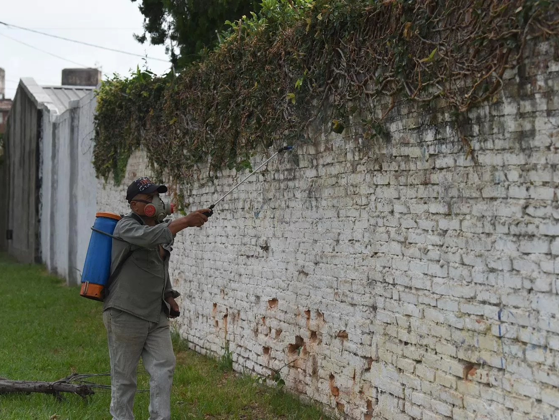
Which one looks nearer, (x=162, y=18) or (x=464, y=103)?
(x=464, y=103)

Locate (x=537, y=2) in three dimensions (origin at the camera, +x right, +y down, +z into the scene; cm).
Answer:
(139, -111, 371)

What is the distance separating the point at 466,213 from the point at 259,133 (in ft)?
10.0

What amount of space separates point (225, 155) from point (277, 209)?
1.36 meters

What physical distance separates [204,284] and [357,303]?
11.0ft

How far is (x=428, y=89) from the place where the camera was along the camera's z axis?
15.2 feet

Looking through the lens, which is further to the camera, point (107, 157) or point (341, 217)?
point (107, 157)

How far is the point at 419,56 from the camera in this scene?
15.4 ft

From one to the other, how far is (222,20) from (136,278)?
24.5 ft

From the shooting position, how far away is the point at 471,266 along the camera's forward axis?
4295mm

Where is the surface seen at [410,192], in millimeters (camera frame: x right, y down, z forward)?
(924, -126, 4839)

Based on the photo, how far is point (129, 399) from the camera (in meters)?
5.29

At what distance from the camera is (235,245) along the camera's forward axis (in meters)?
7.64

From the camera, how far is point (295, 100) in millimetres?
6213

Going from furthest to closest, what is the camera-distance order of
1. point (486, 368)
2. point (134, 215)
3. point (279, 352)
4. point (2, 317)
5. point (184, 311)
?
point (2, 317) > point (184, 311) > point (279, 352) > point (134, 215) > point (486, 368)

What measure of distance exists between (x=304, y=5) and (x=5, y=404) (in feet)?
14.7

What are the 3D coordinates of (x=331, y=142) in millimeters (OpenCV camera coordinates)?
(439, -577, 5845)

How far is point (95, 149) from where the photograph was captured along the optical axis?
43.2 feet

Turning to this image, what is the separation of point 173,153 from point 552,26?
6183 millimetres

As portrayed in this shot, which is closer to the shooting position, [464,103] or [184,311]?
[464,103]

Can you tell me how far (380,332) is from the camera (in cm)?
519

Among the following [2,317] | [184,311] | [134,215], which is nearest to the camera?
[134,215]

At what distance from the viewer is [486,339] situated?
13.7ft
